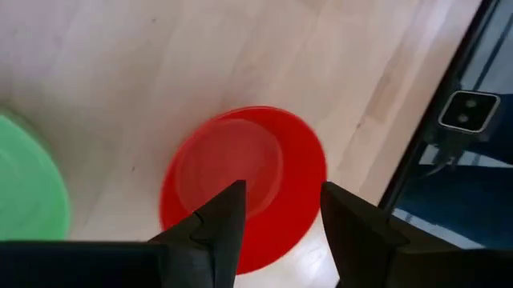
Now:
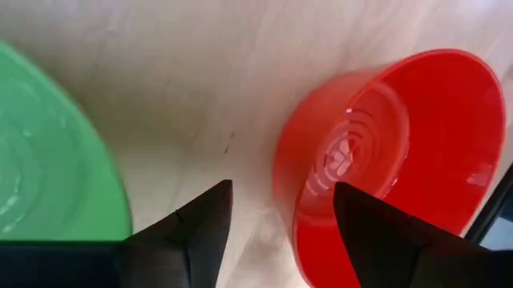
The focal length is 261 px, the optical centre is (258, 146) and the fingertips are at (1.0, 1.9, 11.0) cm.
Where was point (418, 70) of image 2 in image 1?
[266, 117]
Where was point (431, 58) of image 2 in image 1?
[268, 110]
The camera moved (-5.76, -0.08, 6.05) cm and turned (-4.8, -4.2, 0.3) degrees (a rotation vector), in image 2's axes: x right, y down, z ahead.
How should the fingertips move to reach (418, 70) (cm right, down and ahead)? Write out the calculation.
In image 1: (266, 117)
Lens distortion: small
Corrected for the turn = (266, 117) rotated by (4.8, 4.2, -0.3) degrees = (285, 94)
Parallax in x = 285 − 418 = -133 px
Pixels from centre = 285 − 258 = 27 px
Depth = (focal length × move right − pixels from centre × move ahead) / parallax = (261 × (-5.76) − 27 × 6.05) / (-133) = (-1503.36 − 163.35) / (-133) = -1666.71 / (-133) = 12.5 cm
Right of the camera = (x − centre x) × depth / focal length = (418 − 258) × 12.5 / 261 = 7.7 cm
Down from the camera = (y − centre y) × depth / focal length = (70 − 146) × 12.5 / 261 = -3.6 cm
Offset = (right, down, depth) − fingertips = (7.7, -3.6, 12.5) − (1.0, 1.9, 11.0) = (6.7, -5.5, 1.5) cm
Would the fingertips close on that exact spot? no
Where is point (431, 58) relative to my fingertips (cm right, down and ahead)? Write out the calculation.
In image 1: (268, 110)
Lens distortion: small
Corrected for the turn = (268, 110) rotated by (4.8, 4.2, -0.3) degrees = (287, 87)
Parallax in x = 287 − 431 = -144 px
Pixels from centre = 287 − 258 = 29 px
Depth = (focal length × move right − pixels from centre × move ahead) / parallax = (261 × (-5.76) − 29 × 6.05) / (-144) = (-1503.36 − 175.45) / (-144) = -1678.81 / (-144) = 11.7 cm
Right of the camera ≈ 7.9 cm
Down from the camera ≈ -4.0 cm
Offset = (right, down, depth) − fingertips = (7.9, -4.0, 11.7) − (1.0, 1.9, 11.0) = (6.9, -5.9, 0.7) cm
Would the fingertips close on that exact spot? no
